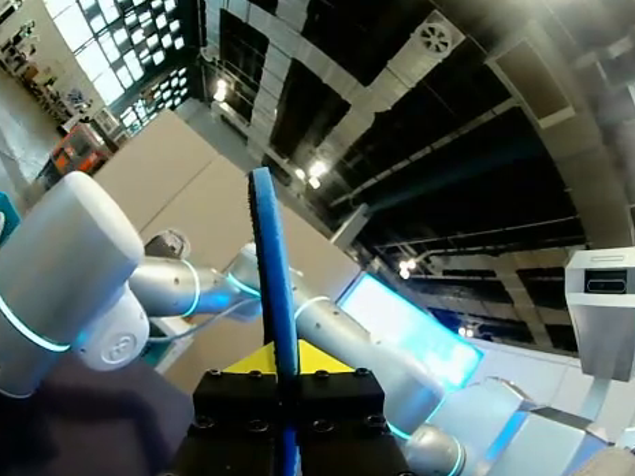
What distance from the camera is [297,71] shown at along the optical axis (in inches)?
243.52

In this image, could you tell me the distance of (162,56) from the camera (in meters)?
6.61

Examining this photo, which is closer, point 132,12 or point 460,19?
point 460,19

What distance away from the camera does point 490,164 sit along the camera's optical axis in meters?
4.93

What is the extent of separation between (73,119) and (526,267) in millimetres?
12221

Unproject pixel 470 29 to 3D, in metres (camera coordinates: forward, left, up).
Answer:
(3.365, -2.636, 3.393)

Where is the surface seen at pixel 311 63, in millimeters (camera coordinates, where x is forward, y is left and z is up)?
(5626, 64, 3883)

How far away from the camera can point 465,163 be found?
5.40m

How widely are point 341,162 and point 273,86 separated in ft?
9.23

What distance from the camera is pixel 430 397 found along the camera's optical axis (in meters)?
0.32

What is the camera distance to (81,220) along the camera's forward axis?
139mm

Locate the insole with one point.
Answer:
(270, 267)

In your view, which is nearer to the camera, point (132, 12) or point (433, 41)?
point (433, 41)

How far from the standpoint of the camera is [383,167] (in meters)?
7.10

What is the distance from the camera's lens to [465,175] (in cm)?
542.1

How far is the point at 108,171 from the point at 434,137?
18.954ft

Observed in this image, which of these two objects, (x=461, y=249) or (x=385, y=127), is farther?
(x=461, y=249)

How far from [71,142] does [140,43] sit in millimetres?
5141
